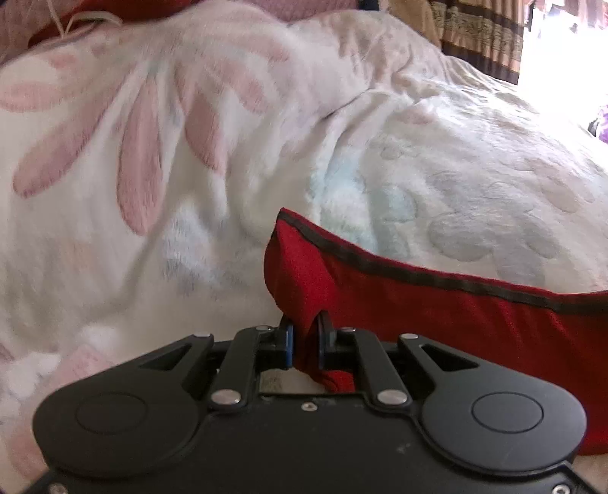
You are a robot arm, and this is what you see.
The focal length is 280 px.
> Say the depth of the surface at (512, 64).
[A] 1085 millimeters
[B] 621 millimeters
[A]
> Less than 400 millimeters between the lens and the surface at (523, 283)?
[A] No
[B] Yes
[B]
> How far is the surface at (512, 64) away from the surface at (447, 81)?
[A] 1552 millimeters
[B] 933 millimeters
[B]
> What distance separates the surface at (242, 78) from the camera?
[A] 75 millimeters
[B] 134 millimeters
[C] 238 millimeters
[C]
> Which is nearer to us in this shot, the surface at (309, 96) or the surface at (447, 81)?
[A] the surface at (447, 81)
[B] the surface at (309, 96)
[B]
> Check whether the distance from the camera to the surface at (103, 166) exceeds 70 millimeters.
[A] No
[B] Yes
[B]
